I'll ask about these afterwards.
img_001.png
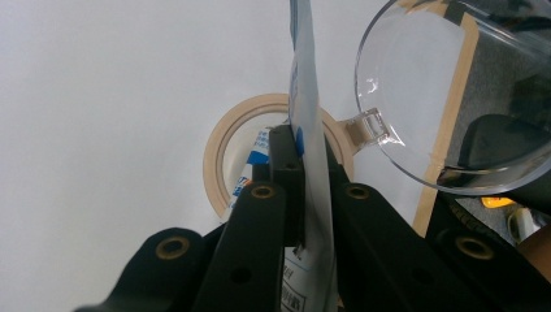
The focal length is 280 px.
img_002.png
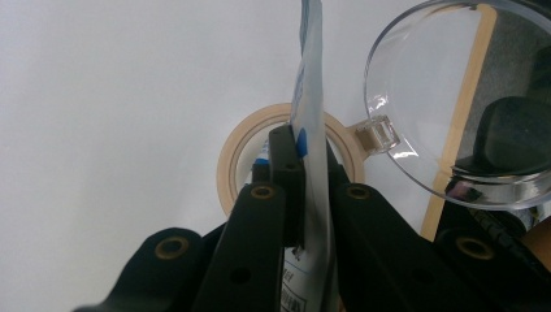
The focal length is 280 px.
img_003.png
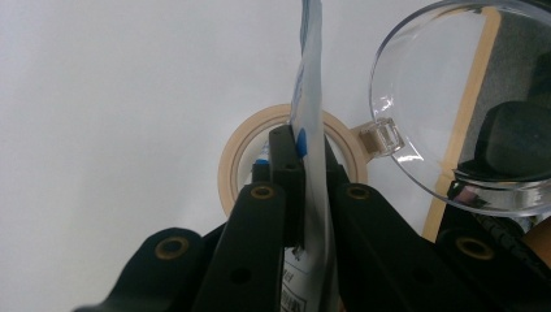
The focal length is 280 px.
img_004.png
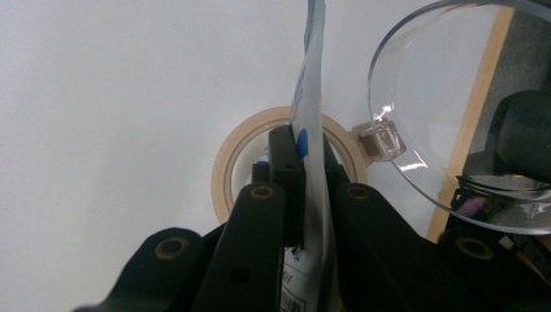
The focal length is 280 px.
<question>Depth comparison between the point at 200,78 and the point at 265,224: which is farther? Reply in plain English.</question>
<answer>When the point at 200,78 and the point at 265,224 are compared by camera distance, the farther is the point at 200,78.</answer>
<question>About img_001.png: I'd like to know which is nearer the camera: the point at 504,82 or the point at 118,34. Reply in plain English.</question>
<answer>The nearer to the camera, of the point at 504,82 and the point at 118,34, is the point at 118,34.</answer>
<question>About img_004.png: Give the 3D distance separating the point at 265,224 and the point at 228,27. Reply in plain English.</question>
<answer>The 3D distance between the point at 265,224 and the point at 228,27 comes to 212 millimeters.</answer>
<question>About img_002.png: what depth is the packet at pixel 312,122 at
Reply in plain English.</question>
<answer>Relative to the camera, the packet at pixel 312,122 sits at a depth of 91 millimeters.</answer>
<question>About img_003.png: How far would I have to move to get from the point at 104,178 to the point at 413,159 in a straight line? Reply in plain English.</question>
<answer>The 3D distance between the point at 104,178 and the point at 413,159 comes to 221 millimeters.</answer>
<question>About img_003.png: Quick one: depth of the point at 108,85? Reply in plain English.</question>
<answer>The distance between the lens and the point at 108,85 is 227 millimeters.</answer>
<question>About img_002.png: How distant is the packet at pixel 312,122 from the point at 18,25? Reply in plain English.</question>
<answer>Between the point at 18,25 and the packet at pixel 312,122, the distance is 271 millimeters.</answer>
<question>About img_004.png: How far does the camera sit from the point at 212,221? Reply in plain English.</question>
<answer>The estimated depth of the point at 212,221 from the camera is 229 millimeters.</answer>
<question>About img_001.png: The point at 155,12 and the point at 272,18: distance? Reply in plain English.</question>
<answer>From the point at 155,12 to the point at 272,18 it is 102 millimeters.</answer>
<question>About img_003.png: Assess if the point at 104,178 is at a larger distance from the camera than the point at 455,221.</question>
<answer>no</answer>
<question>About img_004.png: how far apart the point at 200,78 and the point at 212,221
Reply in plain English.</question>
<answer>The straight-line distance between the point at 200,78 and the point at 212,221 is 117 millimeters.</answer>
